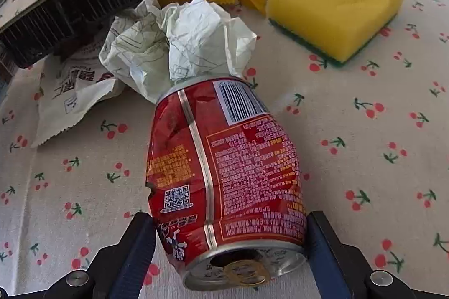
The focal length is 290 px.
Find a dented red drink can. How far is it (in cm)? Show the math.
Location: (225, 153)
Opposite edges: (150, 193), (300, 173)
Span in the image = sqrt((300 - 150)^2 + (193 - 173)^2) = 151 px
Real span ≈ 5.4 cm
Distance from the camera = focal length * real span / span in the image = 290 * 5.4 / 151 = 10.4 cm
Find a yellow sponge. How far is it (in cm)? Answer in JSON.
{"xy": [338, 3], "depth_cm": 14.7}
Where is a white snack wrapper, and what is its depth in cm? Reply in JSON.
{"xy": [75, 99], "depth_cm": 15.1}
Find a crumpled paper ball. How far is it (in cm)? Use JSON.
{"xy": [184, 41], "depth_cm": 11.6}
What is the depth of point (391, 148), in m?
0.131
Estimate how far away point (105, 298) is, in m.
0.061
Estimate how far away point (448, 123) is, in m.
0.134
